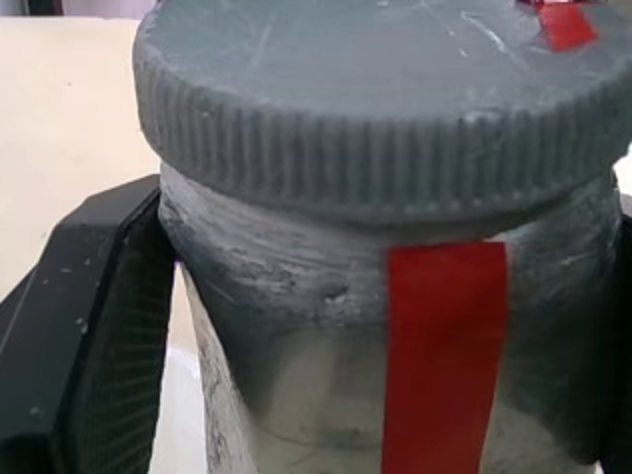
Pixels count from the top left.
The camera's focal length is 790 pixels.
### How much distance separates the camera from the jar near (373, 413)?
A: 0.150 m B: 0.072 m
B

### how far away is the surface at (589, 399) from the camera in this shot
A: 0.161 m B: 0.081 m
B

### Please report the distance between the lens and the surface at (223, 447).
A: 0.092 m B: 0.064 m C: 0.132 m D: 0.045 m
A

### The surface at (423, 381) is how far from the camera?
A: 0.131 m B: 0.069 m C: 0.037 m D: 0.248 m
B

